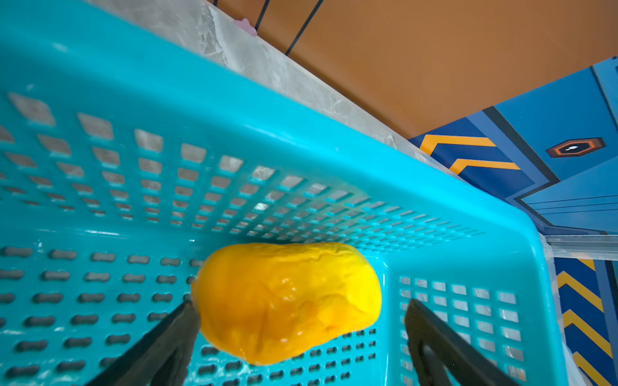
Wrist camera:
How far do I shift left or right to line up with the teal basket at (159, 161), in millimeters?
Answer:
Best guess: 42 millimeters left.
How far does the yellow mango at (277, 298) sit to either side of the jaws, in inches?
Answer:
Should be 0.4 inches left.
